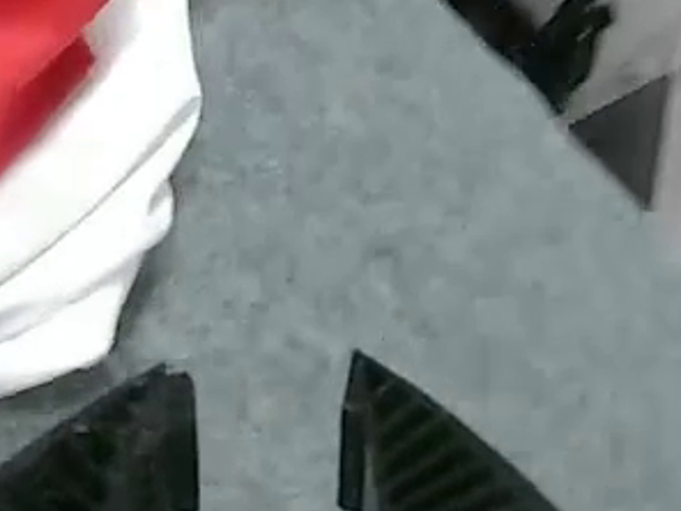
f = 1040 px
Need depth of point [100, 238] from the camera.
0.293 m
Point [440, 261] and point [56, 31]: which one is nearer to the camera?
Point [56, 31]
Is point [481, 309] set back farther from the camera than point [636, 19]? Yes or no?
No
Tell me the distance from the viewpoint to point [295, 463].
0.325 m
what depth is point [320, 173] at
0.380 m
If you measured straight from point [56, 31] to point [636, 19] with a ruler, what would you get?
1.104 m
how far apart point [440, 261] and point [295, 463]
0.111 m
